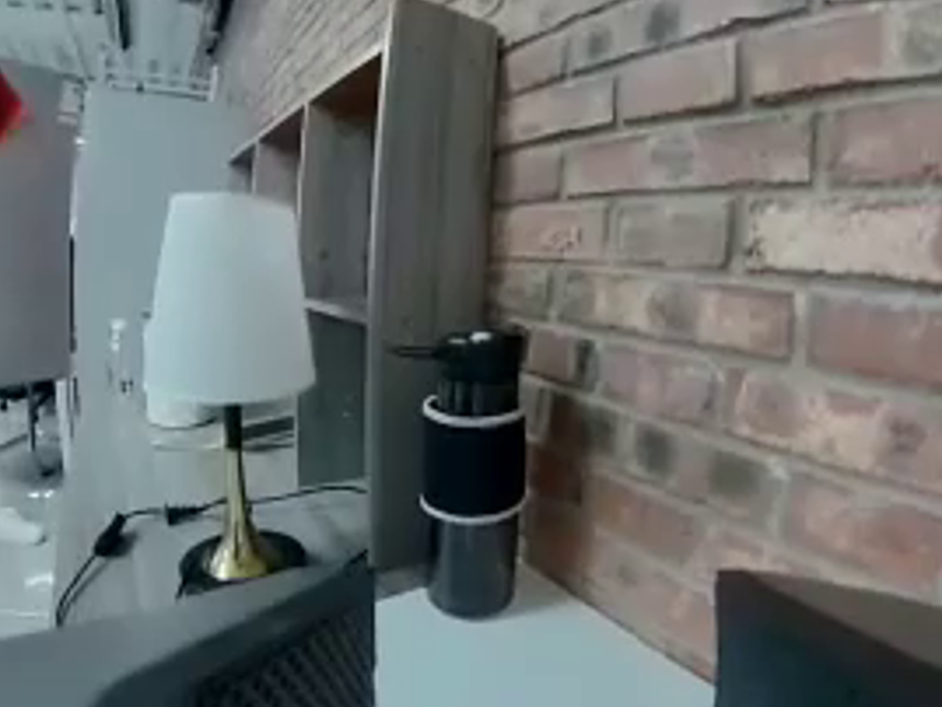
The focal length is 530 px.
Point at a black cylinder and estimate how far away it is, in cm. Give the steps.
Position in the image: (474, 428)
Edge pixels: (428, 474), (523, 474)
Apparent size = 523 - 428 = 95 px
True size ~ 7.8 cm
Distance from the camera = focal length * true size / apparent size = 530 * 7.8 / 95 = 43.5 cm
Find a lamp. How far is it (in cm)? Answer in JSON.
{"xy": [225, 341], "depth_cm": 39.9}
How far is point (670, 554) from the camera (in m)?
0.398
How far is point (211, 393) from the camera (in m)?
0.390
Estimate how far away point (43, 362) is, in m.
1.190
